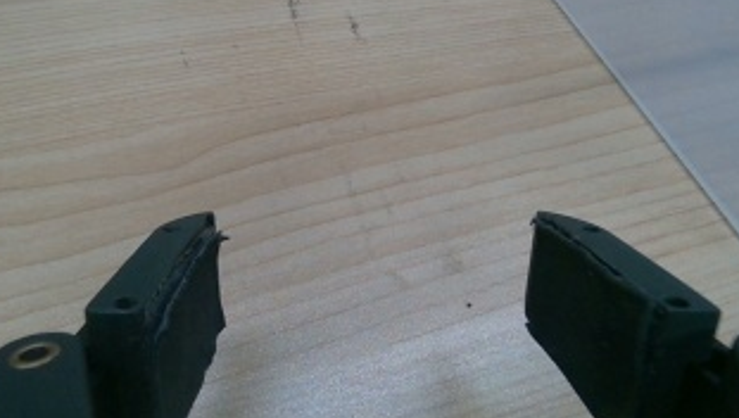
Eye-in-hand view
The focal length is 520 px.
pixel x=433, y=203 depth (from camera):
6.2 in.
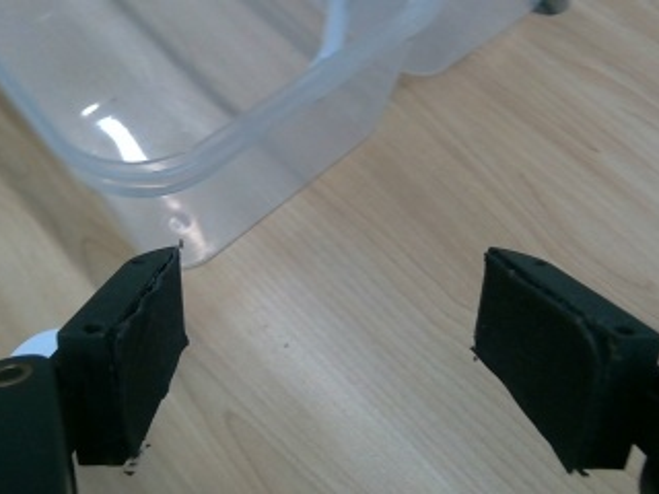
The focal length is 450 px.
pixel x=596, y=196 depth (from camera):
11.7 in.
